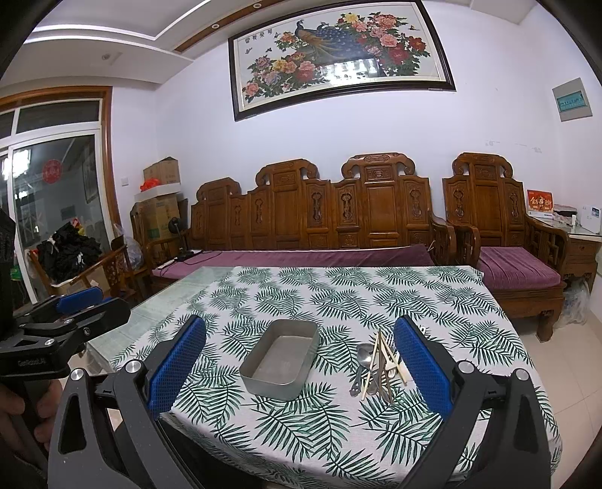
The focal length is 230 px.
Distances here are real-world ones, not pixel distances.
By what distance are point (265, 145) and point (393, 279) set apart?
1496 mm

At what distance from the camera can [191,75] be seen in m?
1.754

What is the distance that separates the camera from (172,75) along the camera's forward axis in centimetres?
181.8

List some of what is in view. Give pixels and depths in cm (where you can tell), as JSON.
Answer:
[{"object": "leaf-patterned tablecloth", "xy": [339, 290], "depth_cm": 80.5}, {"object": "empty grey metal tray", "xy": [262, 379]}]

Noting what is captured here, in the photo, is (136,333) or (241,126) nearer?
(136,333)

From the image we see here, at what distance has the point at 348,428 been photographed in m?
0.304

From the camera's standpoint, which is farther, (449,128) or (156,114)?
(156,114)

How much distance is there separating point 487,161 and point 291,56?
171.4 centimetres

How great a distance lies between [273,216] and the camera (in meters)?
1.813

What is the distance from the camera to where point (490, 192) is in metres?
1.167

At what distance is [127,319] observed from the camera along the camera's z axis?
12.6 cm

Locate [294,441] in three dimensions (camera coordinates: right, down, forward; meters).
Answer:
(-0.008, 0.311, 0.292)

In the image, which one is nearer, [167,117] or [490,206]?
[490,206]

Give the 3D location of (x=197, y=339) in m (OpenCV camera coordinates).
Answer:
(-0.053, 0.044, 0.106)

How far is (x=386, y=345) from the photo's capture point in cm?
48.6

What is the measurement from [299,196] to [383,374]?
148.8cm

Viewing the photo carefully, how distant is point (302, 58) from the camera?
137.7 centimetres

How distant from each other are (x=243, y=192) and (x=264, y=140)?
1.635 feet
